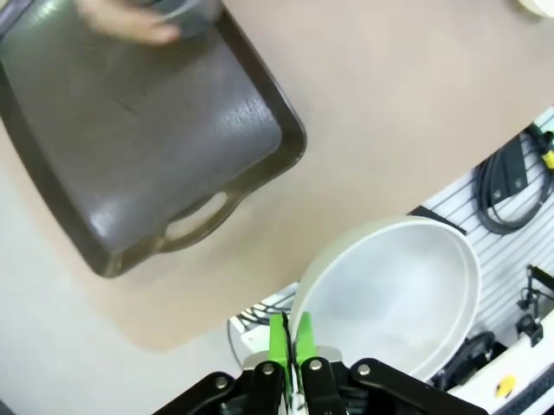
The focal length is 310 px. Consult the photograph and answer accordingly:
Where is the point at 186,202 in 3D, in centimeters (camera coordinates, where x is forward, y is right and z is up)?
(32.6, -9.6, 1.0)

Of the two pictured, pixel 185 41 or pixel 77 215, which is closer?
pixel 185 41

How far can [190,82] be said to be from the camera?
11.48 inches

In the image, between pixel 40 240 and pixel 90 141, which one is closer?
pixel 90 141

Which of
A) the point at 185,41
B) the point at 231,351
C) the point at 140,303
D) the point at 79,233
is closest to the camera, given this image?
the point at 185,41

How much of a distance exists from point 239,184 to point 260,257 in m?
0.09

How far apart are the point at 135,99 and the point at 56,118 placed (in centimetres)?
10.7

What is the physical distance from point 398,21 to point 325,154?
0.576 ft

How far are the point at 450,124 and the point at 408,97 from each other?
0.208ft

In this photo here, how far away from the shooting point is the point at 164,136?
305mm

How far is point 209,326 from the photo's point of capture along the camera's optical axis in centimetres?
36.8

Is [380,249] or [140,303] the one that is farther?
[140,303]

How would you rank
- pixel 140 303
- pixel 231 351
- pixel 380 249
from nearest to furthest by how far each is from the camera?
pixel 380 249 → pixel 140 303 → pixel 231 351

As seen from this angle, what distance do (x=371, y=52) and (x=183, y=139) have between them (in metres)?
0.22

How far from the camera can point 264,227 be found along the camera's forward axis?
13.30 inches

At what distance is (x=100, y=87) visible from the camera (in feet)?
0.94

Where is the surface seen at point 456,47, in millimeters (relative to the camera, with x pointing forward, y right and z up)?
(290, 211, 193)

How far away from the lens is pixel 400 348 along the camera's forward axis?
0.16m

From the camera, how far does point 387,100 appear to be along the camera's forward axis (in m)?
0.31

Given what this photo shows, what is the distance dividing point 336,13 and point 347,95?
92mm

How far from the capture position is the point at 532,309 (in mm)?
520

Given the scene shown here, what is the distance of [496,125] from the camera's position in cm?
31.6

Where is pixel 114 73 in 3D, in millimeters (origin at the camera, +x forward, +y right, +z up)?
(282, -173, 148)
